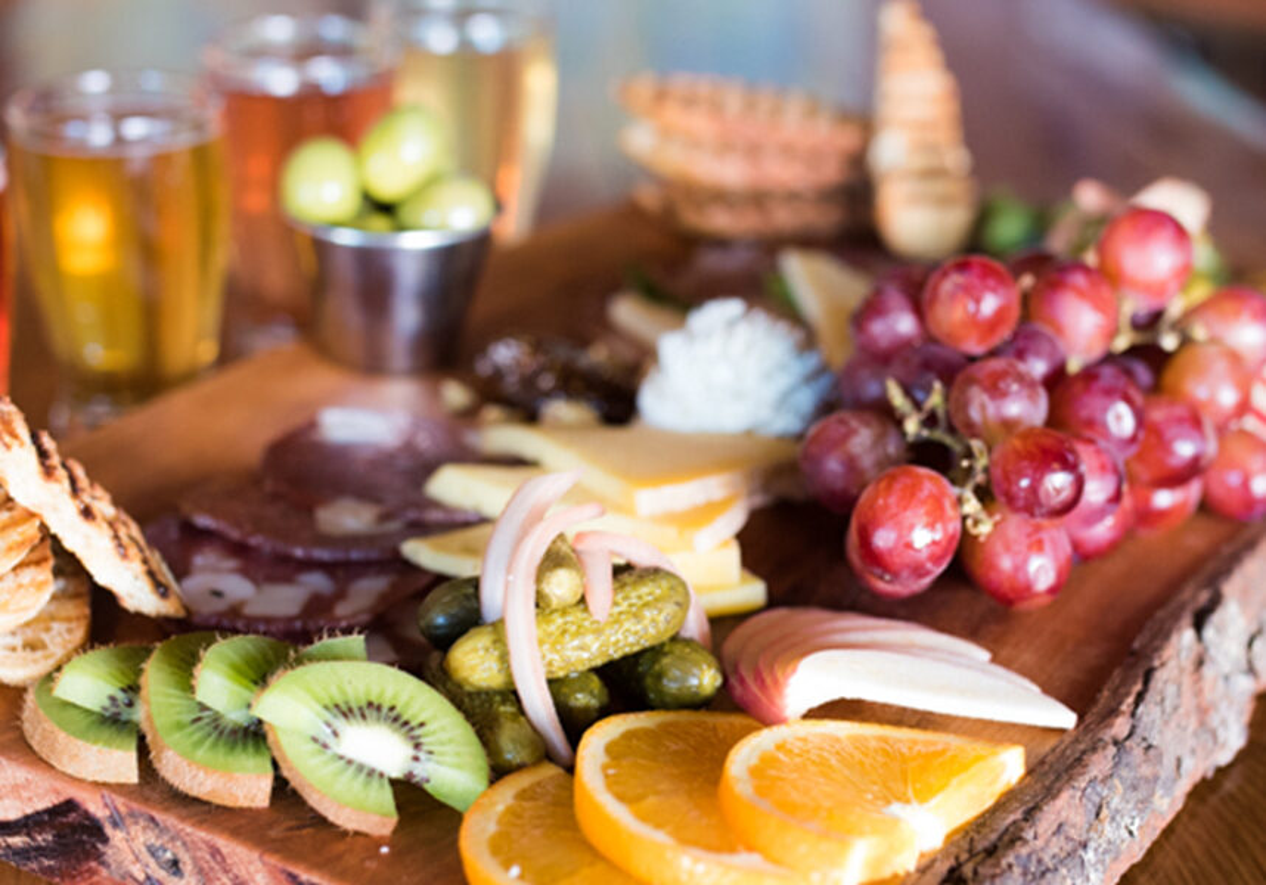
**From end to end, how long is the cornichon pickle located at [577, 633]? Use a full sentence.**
The longest visible dimension of the cornichon pickle located at [577, 633] is 50 mm.

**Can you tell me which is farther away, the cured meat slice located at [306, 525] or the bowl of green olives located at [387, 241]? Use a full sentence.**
From the camera's viewpoint, the farther of the cured meat slice located at [306, 525] and the bowl of green olives located at [387, 241] is the bowl of green olives.

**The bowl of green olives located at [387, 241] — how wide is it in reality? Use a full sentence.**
The width across the bowl of green olives located at [387, 241] works out to 51 mm.

